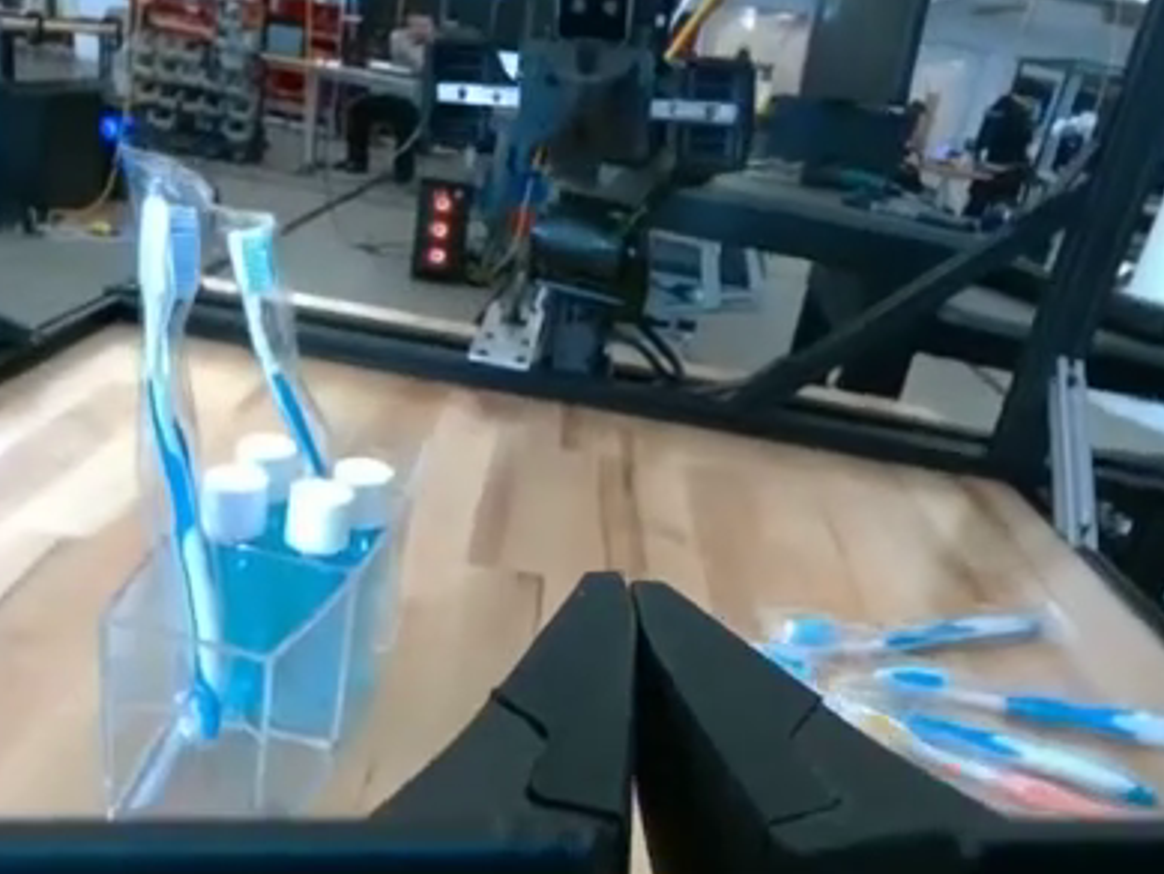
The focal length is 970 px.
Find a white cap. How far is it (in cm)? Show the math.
Position in the image: (321, 498)
Edges: (315, 555), (321, 481)
Size in pixels = sqrt((321 - 315)^2 + (555 - 481)^2) = 74 px
Actual size: about 2.7 cm
Distance from the camera = focal length * actual size / size in pixels = 970 * 2.7 / 74 = 35.4 cm
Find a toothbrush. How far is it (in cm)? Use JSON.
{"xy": [1111, 722], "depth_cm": 47.8}
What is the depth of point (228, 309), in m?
0.82
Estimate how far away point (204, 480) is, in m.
0.34
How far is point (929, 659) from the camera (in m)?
0.52
